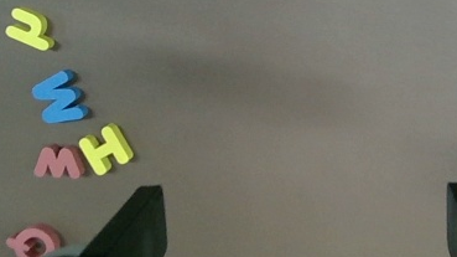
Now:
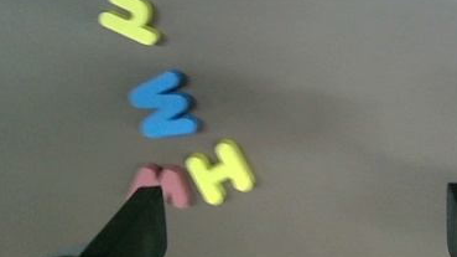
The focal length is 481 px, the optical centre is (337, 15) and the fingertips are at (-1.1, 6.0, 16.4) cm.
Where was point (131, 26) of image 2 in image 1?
[30, 36]
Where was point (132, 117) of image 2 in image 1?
[35, 107]
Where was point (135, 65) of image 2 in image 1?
[34, 66]
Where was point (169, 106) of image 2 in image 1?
[63, 98]
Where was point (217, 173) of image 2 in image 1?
[102, 150]
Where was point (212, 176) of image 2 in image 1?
[98, 153]
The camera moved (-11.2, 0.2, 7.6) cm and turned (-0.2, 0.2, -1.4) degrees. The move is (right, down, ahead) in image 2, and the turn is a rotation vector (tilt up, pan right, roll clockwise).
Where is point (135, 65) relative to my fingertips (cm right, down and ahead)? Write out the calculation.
Match in image 1: (34, 66)
Lens distortion: small
With the camera's turn undone = (34, 66) rotated by (0.2, -0.2, 1.4) degrees = (31, 57)
Shift in x = 31 - 135 = -104 px
Pixels from centre = 31 - 337 = -306 px
Depth = (focal length * move right - pixels from centre * move ahead) / shift = (481 * (-11.2) - (-306) * 7.6) / (-104) = (-5387.2 - (-2325.6)) / (-104) = -3061.6 / (-104) = 29.4 cm
Right of the camera: about -12.5 cm
Down from the camera: about 3.0 cm
Offset = (right, down, depth) - fingertips = (-12.5, 3.0, 29.4) - (-1.1, 6.0, 16.4) = (-11.4, -3.0, 13.0) cm
Between the fingers? no
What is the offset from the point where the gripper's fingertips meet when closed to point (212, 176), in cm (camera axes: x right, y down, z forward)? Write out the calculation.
Match in image 1: (98, 153)
Lens distortion: small
With the camera's turn undone = (98, 153) rotated by (0.2, -0.2, 1.4) degrees = (93, 146)
Shift in x = 93 - 212 = -119 px
Pixels from centre = 93 - 337 = -244 px
Depth = (focal length * move right - pixels from centre * move ahead) / shift = (481 * (-11.2) - (-244) * 7.6) / (-119) = (-5387.2 - (-1854.4)) / (-119) = -3532.8 / (-119) = 29.7 cm
Right of the camera = (x - centre x) * depth / focal length = (212 - 337) * 29.7 / 481 = -7.7 cm
Down from the camera = (y - centre y) * depth / focal length = (176 - 15) * 29.7 / 481 = 9.9 cm
Offset = (right, down, depth) - fingertips = (-7.7, 9.9, 29.7) - (-1.1, 6.0, 16.4) = (-6.6, 3.9, 13.3) cm
Between the fingers? no
